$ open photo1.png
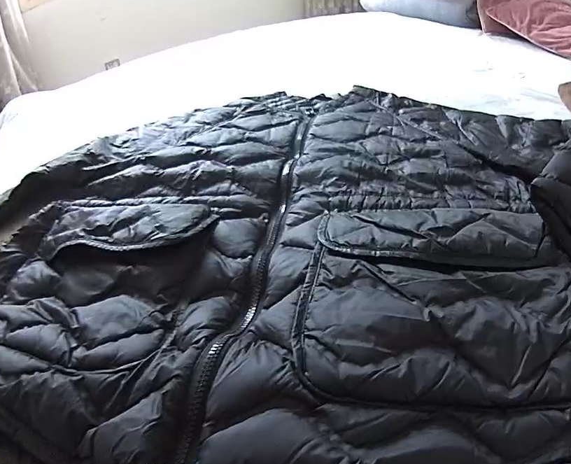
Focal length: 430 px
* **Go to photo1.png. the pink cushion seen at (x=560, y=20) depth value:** 122.4 cm
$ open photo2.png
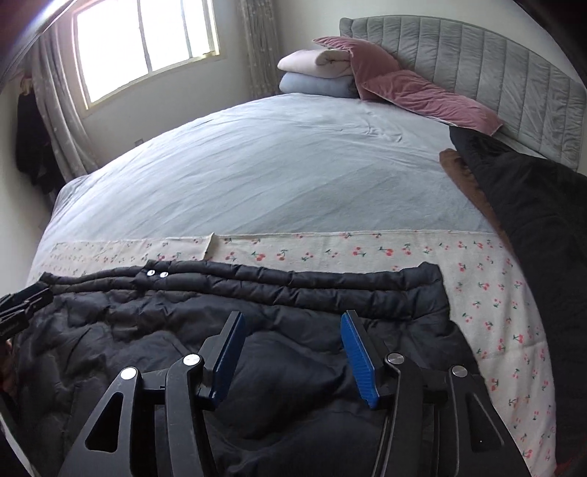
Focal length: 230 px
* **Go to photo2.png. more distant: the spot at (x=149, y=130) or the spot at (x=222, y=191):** the spot at (x=149, y=130)
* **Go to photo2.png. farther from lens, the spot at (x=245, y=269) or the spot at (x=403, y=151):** the spot at (x=403, y=151)
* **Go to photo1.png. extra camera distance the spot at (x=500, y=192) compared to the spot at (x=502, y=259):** 11.8 cm
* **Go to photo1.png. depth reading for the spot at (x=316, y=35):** 137.2 cm
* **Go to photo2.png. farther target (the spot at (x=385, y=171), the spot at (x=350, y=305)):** the spot at (x=385, y=171)
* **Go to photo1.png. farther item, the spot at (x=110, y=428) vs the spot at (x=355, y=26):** the spot at (x=355, y=26)
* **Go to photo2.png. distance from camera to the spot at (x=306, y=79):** 108.6 cm
